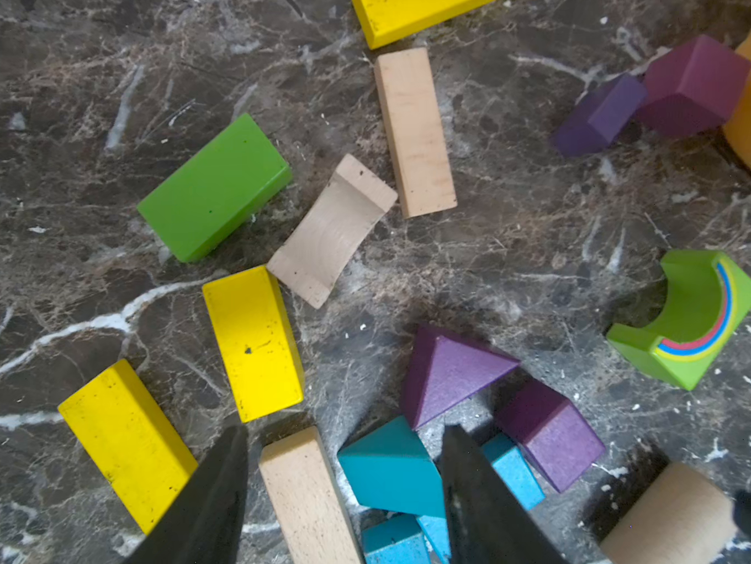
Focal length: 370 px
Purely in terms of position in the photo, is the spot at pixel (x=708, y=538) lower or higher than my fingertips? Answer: Lower.
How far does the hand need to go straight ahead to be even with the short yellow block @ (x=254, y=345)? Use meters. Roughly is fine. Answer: 0.06 meters.
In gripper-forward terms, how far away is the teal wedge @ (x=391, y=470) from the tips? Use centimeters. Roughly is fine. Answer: 4 centimeters.
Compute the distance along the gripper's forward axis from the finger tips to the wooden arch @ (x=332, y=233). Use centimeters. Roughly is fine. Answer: 10 centimeters.
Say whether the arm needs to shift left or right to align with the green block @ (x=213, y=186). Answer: Left.
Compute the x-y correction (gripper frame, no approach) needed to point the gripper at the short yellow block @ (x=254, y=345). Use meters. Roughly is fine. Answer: 0.04 meters left, then 0.02 meters down.
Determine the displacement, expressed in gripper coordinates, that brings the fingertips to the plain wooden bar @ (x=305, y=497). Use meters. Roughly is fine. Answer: 0.02 meters left, then 0.09 meters down, then 0.04 meters forward.
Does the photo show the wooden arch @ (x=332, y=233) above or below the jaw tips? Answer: Above.
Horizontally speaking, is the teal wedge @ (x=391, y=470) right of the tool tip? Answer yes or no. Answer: Yes.
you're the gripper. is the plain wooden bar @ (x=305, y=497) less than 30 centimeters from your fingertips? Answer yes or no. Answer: Yes.
